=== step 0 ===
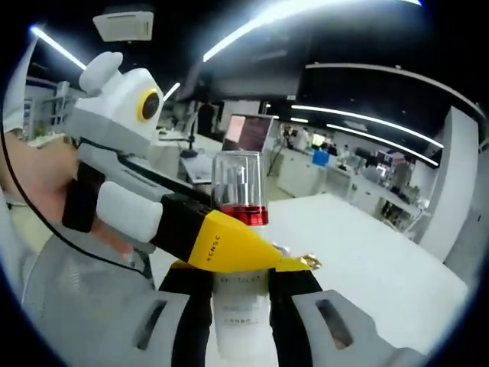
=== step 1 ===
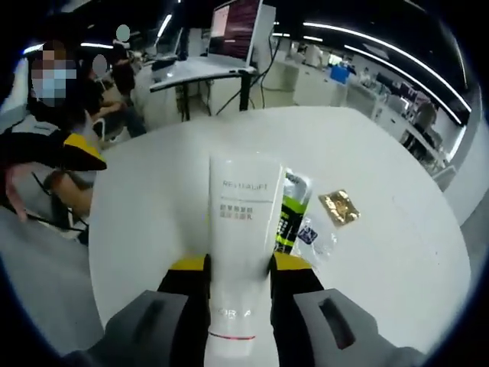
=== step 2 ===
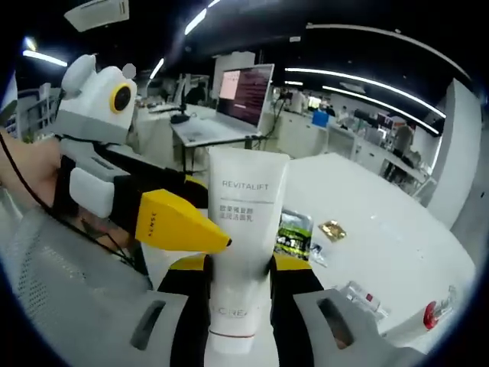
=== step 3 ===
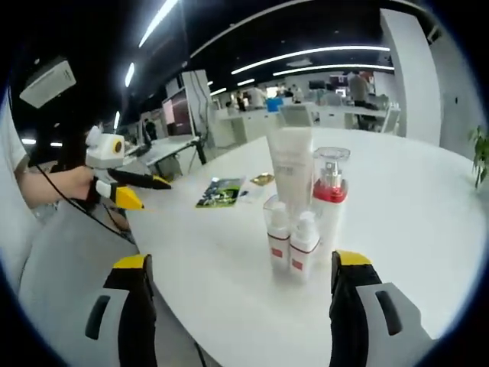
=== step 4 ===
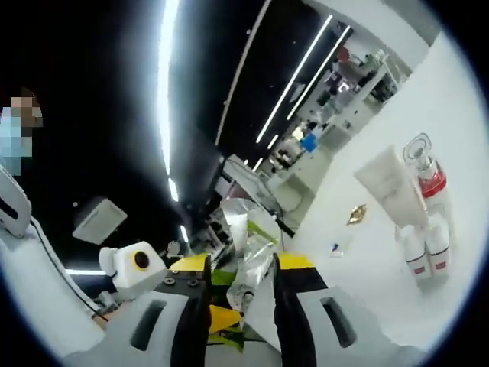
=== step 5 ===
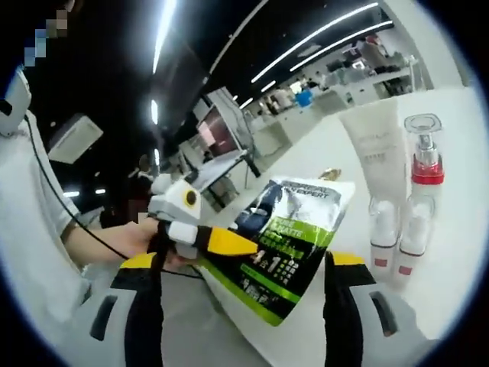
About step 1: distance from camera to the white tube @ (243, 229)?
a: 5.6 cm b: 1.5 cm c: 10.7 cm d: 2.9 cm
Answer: c
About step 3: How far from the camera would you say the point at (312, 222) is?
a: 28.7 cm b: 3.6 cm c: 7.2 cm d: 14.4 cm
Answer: d
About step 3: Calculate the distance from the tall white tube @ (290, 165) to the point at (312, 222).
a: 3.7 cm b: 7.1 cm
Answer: b
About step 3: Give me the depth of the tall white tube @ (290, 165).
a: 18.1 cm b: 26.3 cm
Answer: a
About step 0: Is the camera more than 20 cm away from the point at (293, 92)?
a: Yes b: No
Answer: a
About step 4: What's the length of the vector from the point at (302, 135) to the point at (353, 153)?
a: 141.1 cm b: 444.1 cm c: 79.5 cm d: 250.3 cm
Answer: b
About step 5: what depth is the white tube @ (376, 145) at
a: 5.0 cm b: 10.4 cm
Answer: b
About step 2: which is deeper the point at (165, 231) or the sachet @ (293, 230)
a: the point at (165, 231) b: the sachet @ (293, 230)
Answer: b
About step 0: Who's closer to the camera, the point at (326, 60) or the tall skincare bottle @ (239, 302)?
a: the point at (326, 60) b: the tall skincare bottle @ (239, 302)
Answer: b
